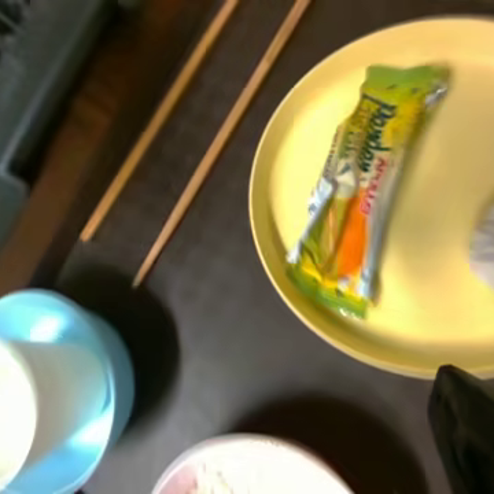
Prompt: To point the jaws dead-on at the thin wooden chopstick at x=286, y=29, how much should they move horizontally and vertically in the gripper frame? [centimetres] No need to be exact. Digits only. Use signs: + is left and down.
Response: [-5, -8]

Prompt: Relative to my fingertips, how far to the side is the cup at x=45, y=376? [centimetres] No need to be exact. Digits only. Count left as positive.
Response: 8

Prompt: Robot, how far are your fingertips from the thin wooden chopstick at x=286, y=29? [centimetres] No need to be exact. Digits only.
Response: 26

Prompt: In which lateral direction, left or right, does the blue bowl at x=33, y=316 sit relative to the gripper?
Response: left

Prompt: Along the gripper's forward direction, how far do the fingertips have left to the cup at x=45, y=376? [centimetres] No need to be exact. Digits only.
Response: 10

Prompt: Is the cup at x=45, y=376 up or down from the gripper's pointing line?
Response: down

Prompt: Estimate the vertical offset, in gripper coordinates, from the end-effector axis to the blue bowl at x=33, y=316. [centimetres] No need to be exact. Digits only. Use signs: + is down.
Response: 8

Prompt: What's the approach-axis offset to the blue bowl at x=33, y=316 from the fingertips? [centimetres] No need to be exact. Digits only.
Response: 16

